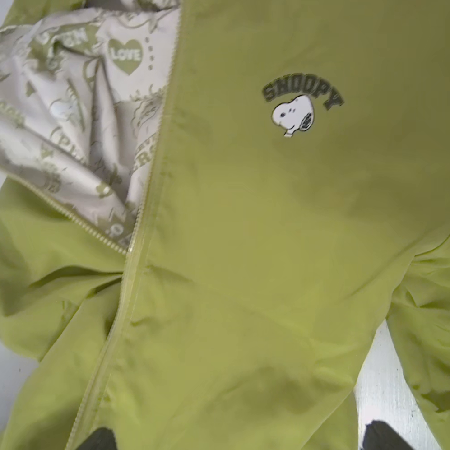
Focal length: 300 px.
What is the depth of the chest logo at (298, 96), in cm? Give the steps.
Real size: about 3.8 cm
Endpoints: (283, 76), (314, 118)
Size in the image = sqrt((314 - 283)^2 + (118 - 76)^2) = 52 px
Depth = focal length * real size / size in the image = 300 * 3.8 / 52 = 21.9 cm
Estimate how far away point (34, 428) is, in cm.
25.3
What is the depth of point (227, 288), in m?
0.23
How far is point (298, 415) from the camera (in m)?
0.23
